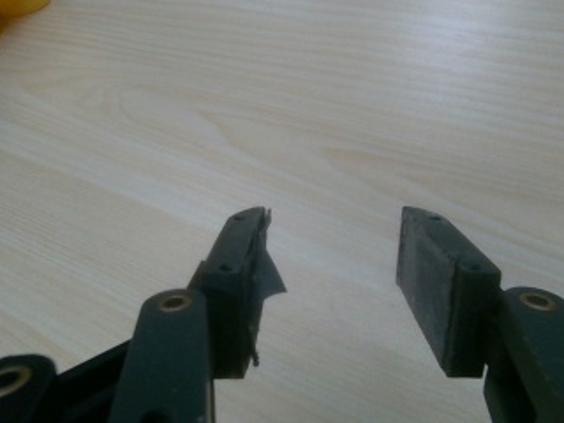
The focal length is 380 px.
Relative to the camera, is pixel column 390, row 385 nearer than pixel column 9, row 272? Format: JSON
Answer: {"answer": true}
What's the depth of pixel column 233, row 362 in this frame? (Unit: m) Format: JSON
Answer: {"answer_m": 0.076}
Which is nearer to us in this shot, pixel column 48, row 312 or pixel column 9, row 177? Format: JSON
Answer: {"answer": "pixel column 48, row 312"}
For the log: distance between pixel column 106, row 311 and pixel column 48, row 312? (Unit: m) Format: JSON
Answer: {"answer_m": 0.032}
